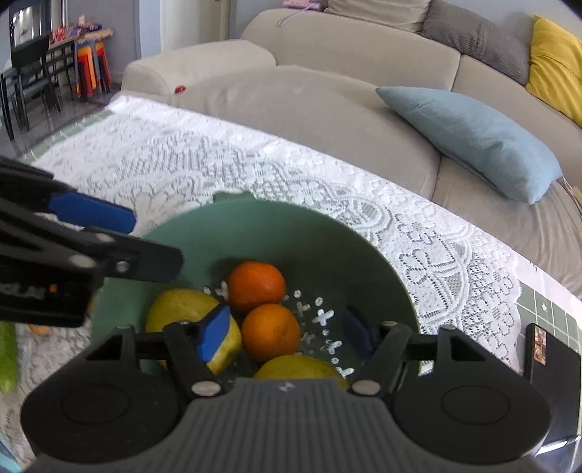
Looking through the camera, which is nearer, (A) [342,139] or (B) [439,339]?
(B) [439,339]

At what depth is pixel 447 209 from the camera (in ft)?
1.35

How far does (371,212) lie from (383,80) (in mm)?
836

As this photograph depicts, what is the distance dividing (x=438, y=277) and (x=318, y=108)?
46.2 centimetres

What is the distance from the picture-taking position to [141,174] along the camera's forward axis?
36.0cm

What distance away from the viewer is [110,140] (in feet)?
1.43

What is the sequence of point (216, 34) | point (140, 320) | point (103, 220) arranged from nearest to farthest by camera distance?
point (103, 220) < point (140, 320) < point (216, 34)

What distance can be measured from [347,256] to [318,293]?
0.05 m

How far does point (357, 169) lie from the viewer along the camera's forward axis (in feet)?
1.36

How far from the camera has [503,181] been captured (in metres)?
0.39

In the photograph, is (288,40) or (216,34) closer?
(288,40)

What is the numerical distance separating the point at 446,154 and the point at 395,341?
1.919 ft

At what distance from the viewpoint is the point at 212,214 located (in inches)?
7.92

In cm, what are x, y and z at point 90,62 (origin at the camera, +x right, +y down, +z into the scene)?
(-178.7, -166.7, 155.5)

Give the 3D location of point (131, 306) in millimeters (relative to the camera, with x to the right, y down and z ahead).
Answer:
(-109, 43, 166)

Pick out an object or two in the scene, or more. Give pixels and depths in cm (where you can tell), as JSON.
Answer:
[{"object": "black box", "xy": [553, 360]}, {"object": "green colander bowl", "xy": [291, 233], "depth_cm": 21.4}]

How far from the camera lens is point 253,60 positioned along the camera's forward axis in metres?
0.93

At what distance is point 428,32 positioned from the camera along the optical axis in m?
0.73
